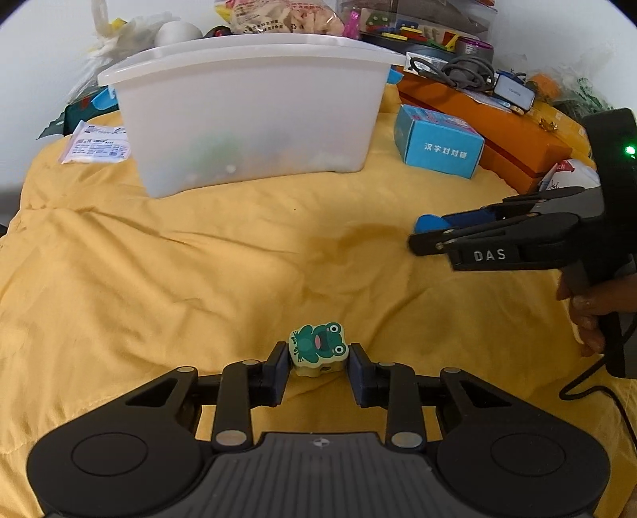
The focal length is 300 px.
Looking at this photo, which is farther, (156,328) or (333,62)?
(333,62)

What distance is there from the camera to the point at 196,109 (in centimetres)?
19.7

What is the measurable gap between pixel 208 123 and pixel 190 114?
1.8 centimetres

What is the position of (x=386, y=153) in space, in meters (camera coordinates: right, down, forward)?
(0.085, -0.163, 0.338)

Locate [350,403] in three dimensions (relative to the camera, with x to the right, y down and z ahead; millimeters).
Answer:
(17, 63, 147)

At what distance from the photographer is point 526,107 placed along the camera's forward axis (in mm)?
310

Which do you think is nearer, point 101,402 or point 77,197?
point 101,402

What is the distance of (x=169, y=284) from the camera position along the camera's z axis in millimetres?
182

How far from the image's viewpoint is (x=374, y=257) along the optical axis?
22.0 cm

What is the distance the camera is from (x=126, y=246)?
0.194 metres

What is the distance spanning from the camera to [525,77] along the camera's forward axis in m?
0.331

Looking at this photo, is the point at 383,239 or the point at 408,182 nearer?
the point at 383,239

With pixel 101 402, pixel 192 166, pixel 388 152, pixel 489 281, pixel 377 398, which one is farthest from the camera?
pixel 388 152

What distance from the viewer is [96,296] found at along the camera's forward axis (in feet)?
0.537

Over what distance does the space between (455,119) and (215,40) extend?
1.080 ft

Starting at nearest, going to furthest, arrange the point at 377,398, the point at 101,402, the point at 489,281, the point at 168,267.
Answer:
the point at 377,398
the point at 101,402
the point at 168,267
the point at 489,281

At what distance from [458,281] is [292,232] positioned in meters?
0.134

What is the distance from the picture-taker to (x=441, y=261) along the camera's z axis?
22.4 centimetres

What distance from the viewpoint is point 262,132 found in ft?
0.776

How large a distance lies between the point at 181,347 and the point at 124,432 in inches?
4.27

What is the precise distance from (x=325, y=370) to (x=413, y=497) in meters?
0.095

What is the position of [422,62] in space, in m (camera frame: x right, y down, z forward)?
(0.136, -0.287, 0.289)

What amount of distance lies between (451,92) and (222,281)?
0.424 m
